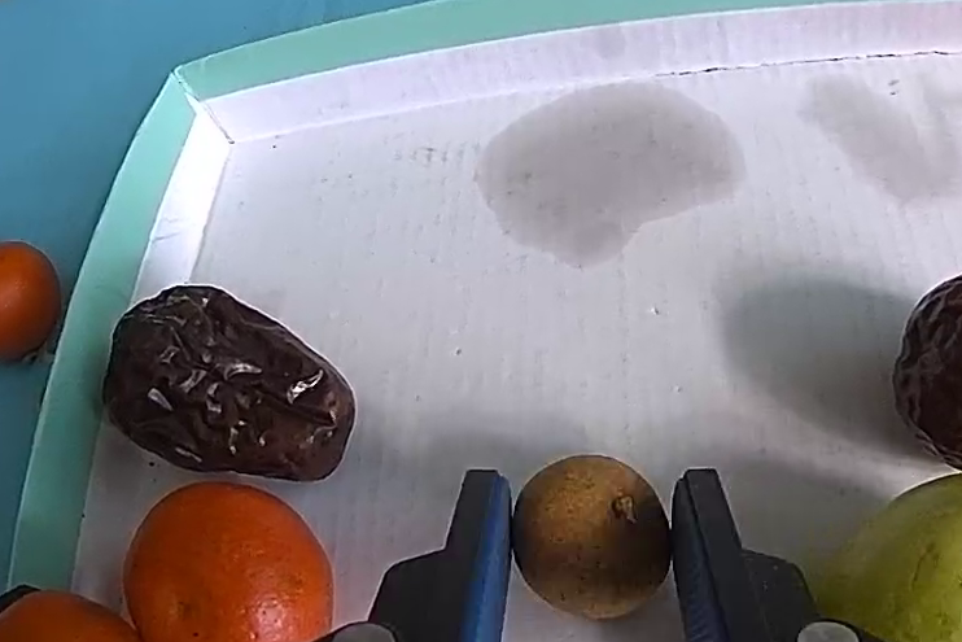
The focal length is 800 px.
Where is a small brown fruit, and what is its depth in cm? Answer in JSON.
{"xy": [589, 519], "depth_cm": 11.4}
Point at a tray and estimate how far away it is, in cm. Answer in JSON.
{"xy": [654, 214], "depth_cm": 17.3}
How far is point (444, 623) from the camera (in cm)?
8.4
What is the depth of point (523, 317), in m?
0.166
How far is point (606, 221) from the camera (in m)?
0.174
